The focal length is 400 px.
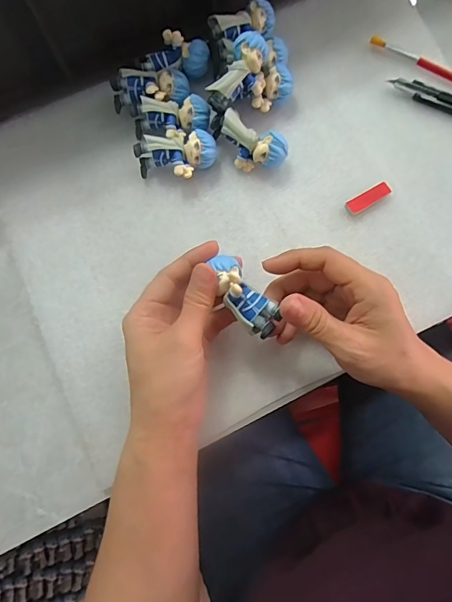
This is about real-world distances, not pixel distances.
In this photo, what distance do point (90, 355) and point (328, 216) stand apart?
217 millimetres

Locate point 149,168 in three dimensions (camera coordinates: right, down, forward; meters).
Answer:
(-0.063, -0.110, 0.335)

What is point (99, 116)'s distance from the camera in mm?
345

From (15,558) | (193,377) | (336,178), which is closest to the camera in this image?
(193,377)

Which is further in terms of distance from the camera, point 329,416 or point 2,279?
point 329,416

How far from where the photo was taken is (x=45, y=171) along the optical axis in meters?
0.338

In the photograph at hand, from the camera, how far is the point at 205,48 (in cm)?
33.6

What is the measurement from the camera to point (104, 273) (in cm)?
32.0

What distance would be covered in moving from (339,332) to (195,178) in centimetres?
17.8

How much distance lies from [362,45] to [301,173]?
130mm

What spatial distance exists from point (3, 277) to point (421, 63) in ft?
1.294

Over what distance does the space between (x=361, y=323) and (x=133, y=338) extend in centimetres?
14.5

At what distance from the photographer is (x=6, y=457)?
29.5cm

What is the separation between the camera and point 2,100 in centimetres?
34.1

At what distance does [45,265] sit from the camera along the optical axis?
0.319 m

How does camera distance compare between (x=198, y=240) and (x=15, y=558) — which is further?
(x=15, y=558)

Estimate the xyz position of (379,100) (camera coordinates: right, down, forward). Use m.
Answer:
(0.131, -0.171, 0.344)

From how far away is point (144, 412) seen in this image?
0.795 feet

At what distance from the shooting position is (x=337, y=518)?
0.380 m

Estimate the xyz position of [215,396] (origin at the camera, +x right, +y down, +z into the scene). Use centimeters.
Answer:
(-0.8, 7.1, 29.8)

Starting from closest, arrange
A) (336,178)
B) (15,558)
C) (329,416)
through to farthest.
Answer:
(336,178) → (329,416) → (15,558)

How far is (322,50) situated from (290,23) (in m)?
0.039

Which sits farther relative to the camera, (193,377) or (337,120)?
(337,120)
